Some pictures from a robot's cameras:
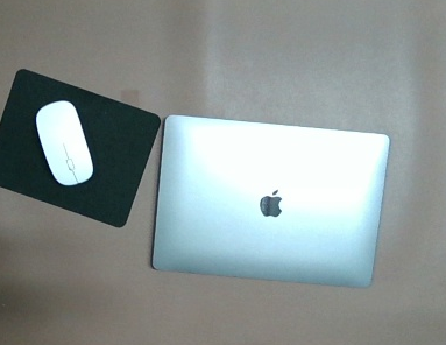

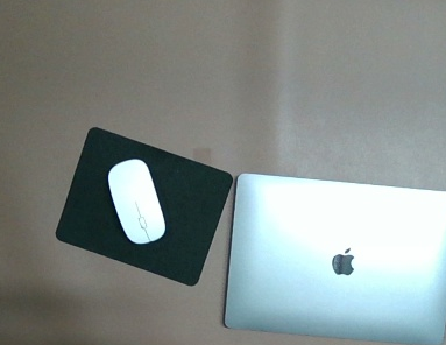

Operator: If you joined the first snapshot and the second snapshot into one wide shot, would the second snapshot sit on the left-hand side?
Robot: yes
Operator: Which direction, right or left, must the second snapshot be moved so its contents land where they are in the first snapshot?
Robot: left
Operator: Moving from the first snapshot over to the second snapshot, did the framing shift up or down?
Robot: up
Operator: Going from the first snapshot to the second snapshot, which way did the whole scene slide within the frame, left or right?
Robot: right
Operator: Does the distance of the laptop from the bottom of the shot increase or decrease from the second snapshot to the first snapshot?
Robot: increase
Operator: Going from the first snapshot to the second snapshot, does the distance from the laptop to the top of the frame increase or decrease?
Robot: increase
